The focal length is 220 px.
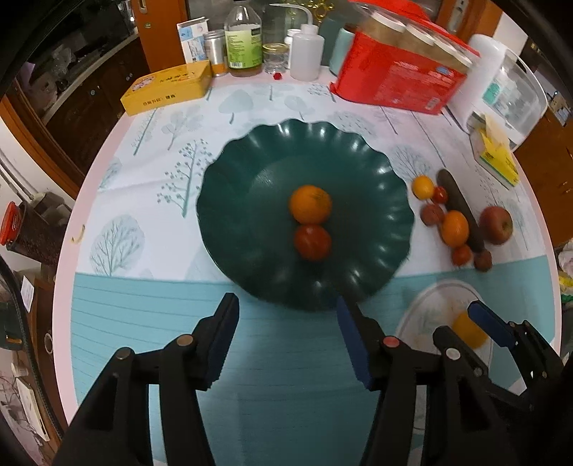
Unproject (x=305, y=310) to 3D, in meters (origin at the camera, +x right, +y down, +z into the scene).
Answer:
(0.017, 0.058, 0.184)

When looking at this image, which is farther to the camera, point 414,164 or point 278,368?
point 414,164

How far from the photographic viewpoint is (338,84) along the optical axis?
12.75 inches

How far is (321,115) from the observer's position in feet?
1.050

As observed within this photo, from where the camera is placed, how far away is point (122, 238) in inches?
8.89

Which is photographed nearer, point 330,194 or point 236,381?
point 236,381

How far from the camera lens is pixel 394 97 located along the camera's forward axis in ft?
1.055

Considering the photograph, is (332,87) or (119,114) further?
(119,114)

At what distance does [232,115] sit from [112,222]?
0.248 m

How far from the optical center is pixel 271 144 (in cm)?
26.8

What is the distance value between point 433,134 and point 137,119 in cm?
60.3

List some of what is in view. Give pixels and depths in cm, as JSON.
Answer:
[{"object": "yellow tin", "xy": [168, 88], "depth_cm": 29.5}, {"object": "red tomato", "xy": [312, 241], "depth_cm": 20.2}, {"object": "dark green scalloped plate", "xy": [250, 222], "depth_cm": 23.5}, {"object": "red package", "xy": [397, 82], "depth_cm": 28.2}]

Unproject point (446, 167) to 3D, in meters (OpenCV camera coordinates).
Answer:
(0.292, -0.137, 0.303)

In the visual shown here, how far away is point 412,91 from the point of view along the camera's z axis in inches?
11.84

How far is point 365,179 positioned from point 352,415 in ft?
0.916

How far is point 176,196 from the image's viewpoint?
25.0 centimetres

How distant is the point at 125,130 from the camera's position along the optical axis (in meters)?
0.304

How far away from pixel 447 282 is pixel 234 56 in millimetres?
535
